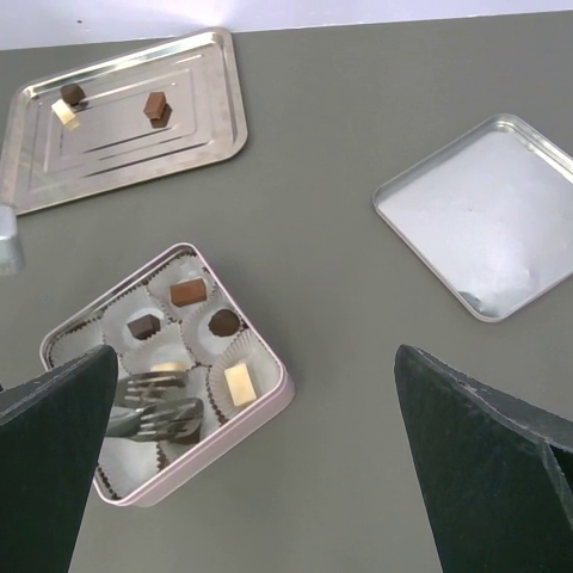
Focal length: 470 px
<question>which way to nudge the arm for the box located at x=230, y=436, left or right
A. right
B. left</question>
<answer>B. left</answer>
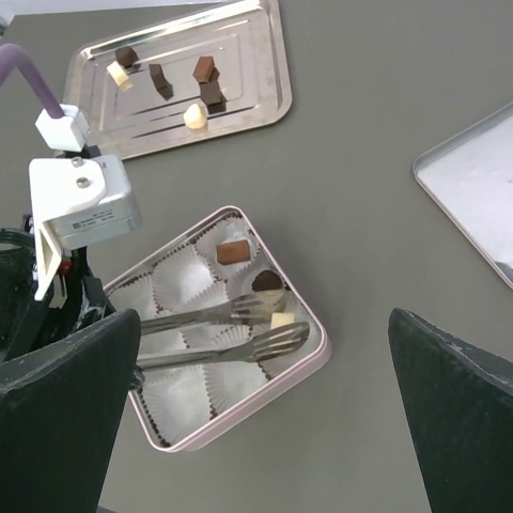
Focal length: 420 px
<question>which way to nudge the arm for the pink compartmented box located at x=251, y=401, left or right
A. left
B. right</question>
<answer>A. left</answer>
